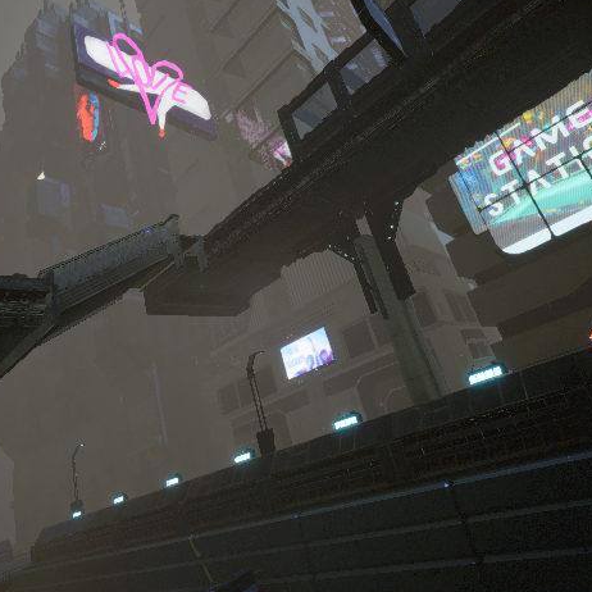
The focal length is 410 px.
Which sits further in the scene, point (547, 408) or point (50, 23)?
point (50, 23)

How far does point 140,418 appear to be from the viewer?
4994 centimetres

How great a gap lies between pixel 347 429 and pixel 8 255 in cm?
8461

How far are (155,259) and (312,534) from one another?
41.1 ft

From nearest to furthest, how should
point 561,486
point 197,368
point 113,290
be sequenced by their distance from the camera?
point 561,486 < point 113,290 < point 197,368

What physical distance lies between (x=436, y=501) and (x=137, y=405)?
4493 cm

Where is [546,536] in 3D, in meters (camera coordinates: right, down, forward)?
(6.06, 5.77, 9.71)

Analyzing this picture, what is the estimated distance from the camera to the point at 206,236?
67.2ft

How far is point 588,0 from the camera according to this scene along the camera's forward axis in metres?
10.8

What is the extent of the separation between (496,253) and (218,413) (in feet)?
123

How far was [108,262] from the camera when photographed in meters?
17.0

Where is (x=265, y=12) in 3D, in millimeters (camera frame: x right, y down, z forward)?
(-2986, -28978, 40638)

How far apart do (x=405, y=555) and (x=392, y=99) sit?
14548 mm

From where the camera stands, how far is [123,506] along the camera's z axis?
24568mm

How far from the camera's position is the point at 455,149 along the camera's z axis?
53.9ft

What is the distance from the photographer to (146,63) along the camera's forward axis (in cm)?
4055

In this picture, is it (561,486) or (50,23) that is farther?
(50,23)

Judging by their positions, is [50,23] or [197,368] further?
[50,23]

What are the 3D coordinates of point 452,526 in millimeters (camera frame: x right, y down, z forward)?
(4322, 6250, 11216)

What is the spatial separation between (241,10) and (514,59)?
1651 inches

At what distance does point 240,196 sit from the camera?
136 feet

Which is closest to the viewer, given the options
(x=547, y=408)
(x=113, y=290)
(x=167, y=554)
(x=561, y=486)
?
(x=561, y=486)

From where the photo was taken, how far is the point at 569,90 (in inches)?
725
